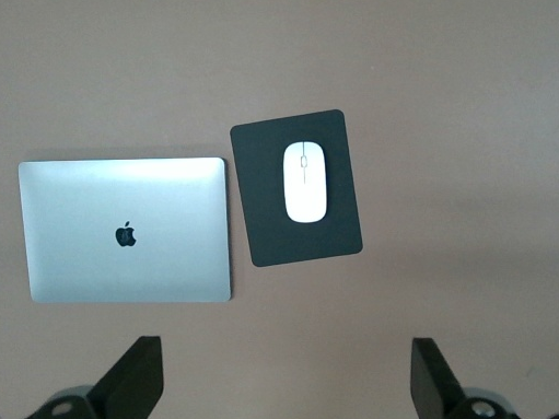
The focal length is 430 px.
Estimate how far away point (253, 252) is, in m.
0.621
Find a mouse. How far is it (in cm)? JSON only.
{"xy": [303, 156], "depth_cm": 58.6}
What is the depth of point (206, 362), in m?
0.640
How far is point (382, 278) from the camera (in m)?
0.622
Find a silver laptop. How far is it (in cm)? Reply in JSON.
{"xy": [120, 230], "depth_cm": 61.3}
